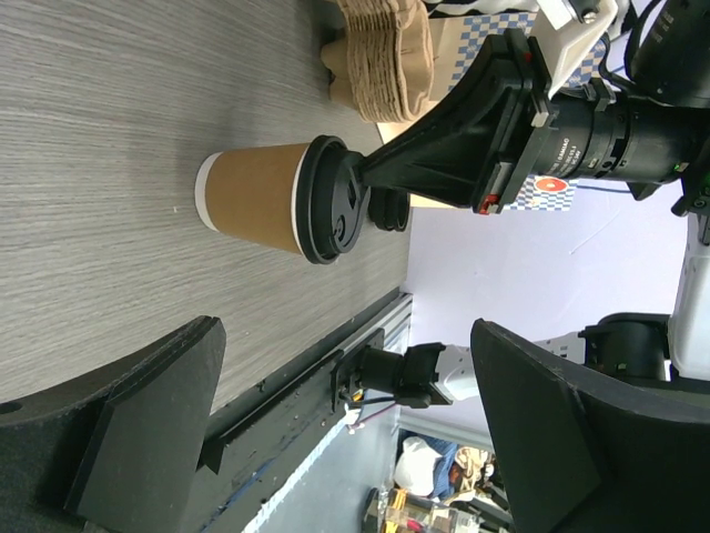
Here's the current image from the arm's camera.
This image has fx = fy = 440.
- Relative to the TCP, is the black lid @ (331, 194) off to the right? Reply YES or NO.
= NO
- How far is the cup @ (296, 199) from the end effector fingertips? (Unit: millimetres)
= 132
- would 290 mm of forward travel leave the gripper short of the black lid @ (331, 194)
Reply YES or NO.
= NO
